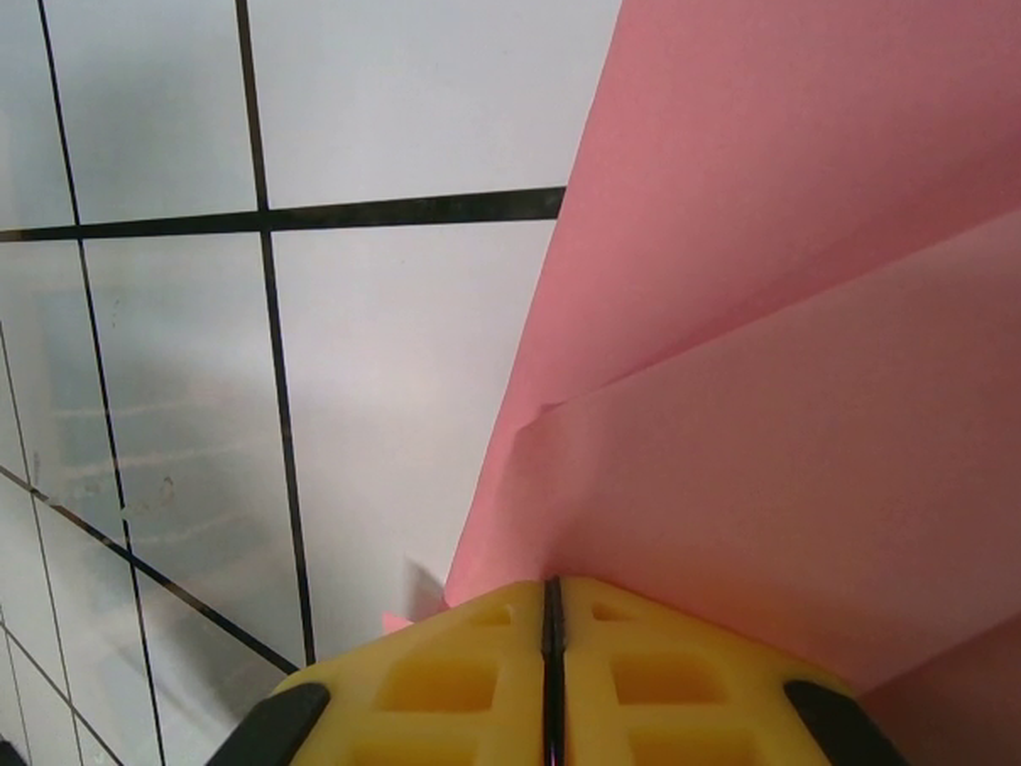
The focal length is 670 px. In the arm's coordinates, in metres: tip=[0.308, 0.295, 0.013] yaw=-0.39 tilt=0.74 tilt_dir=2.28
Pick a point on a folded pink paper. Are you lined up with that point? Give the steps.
Folded pink paper: at (810, 288)
Where the gripper would land if it went straight down: (564, 607)
Gap right in the image ≈ 0.032 m
Gap up in the image ≈ 0.046 m
Image right, in the arm's axes = (cos(yaw), sin(yaw)) = (cos(-0.39), sin(-0.39)) = (0.925, -0.380)
Image up, in the arm's axes = (-sin(yaw), cos(yaw)) = (0.380, 0.925)
Move = gap right × image right + gap up × image up = 0.032 × (0.925, -0.380) + 0.046 × (0.380, 0.925) = (0.047, 0.030) m
New position = tip + move = (0.308, 0.295) + (0.047, 0.030) = (0.355, 0.325) m
Distance to move = √(0.047² + 0.030²) = 0.056 m
Lined up (within 0.02 m)? 0.056 ≥ 0.02, so no
